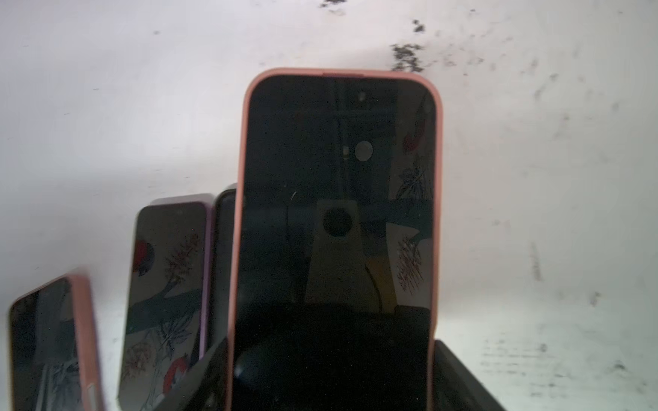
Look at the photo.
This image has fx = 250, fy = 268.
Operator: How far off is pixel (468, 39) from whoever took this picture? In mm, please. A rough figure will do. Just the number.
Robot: 196
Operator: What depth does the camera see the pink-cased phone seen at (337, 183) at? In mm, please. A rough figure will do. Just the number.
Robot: 92
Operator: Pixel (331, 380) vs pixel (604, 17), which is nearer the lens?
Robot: pixel (331, 380)
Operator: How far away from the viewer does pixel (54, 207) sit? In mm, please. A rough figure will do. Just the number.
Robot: 248
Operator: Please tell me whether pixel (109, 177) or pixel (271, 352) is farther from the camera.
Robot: pixel (109, 177)
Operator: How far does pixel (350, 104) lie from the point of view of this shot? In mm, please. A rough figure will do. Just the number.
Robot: 94
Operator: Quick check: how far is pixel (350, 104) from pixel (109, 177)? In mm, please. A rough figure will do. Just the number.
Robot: 263
